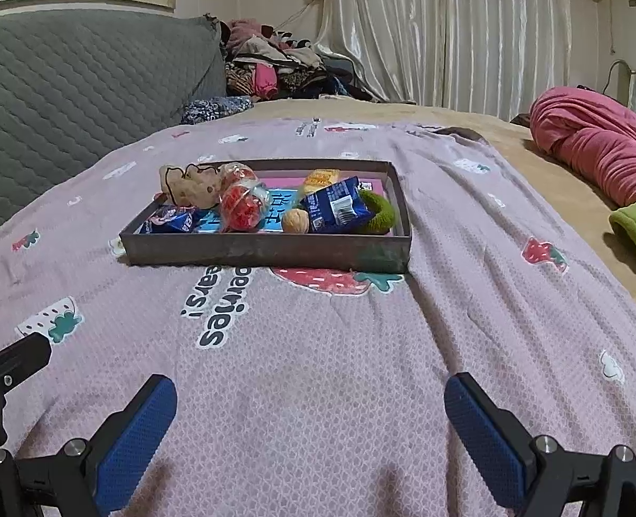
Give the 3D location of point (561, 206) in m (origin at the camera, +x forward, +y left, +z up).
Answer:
(0.438, -0.417, 0.098)

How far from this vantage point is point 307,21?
2.172 meters

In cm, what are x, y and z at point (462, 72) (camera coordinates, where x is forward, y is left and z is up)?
(217.1, -118.3, 155.6)

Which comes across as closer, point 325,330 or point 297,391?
point 297,391

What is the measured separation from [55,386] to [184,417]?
0.114m

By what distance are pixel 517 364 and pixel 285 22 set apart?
288.1 cm

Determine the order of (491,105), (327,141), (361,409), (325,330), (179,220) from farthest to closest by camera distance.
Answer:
(491,105) > (327,141) > (179,220) > (325,330) > (361,409)

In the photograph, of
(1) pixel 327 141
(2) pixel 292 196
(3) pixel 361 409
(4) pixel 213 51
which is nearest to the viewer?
(3) pixel 361 409

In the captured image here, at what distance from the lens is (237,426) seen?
15.1 cm

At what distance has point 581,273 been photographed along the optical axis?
0.268 metres

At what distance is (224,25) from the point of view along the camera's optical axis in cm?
157.3

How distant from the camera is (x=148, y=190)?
48.6 centimetres

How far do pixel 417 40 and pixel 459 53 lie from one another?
36.8 centimetres

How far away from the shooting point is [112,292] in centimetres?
26.7

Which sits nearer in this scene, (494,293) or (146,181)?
(494,293)

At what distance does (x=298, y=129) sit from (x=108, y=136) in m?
0.608

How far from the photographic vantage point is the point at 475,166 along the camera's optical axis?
546mm

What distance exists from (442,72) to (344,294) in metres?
2.687

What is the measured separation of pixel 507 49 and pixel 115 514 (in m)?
3.189

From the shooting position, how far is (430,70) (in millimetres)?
2216

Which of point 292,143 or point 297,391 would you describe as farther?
point 292,143

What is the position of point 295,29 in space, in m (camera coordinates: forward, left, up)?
(2.215, 0.178, 1.918)

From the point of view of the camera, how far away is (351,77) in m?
2.122
